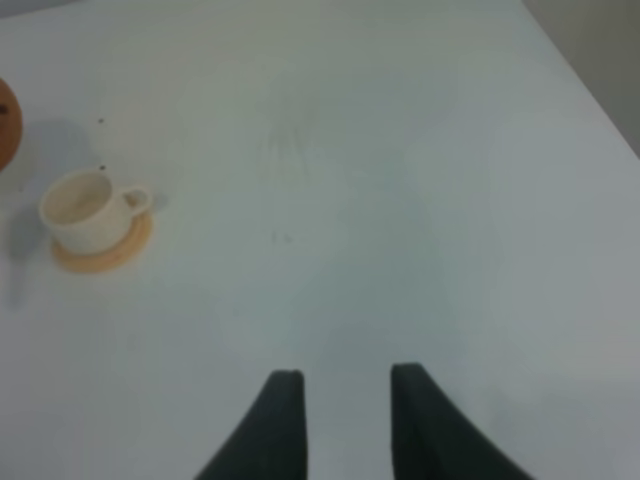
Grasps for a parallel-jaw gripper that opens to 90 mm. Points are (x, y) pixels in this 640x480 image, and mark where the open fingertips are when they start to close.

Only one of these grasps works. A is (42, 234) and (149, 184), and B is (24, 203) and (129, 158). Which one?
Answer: A

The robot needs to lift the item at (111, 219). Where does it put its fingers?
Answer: [[51, 251], [155, 190]]

